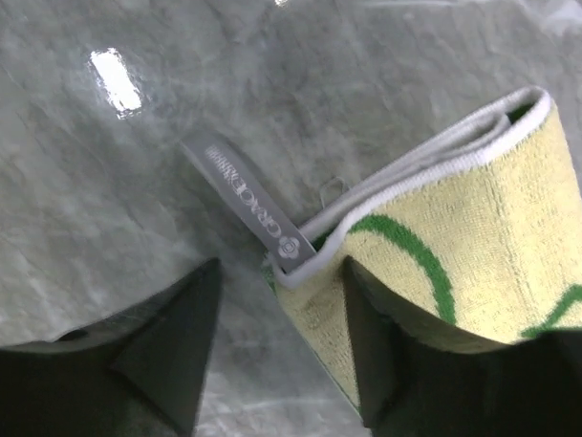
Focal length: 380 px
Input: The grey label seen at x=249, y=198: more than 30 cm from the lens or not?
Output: no
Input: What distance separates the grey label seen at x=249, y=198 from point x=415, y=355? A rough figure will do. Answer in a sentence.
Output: I get 9 cm.
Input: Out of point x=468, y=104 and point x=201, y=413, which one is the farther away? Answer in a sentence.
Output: My answer is point x=201, y=413.
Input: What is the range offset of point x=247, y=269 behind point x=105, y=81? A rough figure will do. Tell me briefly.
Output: Looks like 3 cm.
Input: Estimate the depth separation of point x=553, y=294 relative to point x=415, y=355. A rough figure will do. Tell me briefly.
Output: Roughly 9 cm.
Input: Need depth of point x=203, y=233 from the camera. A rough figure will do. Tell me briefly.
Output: Around 15 cm.
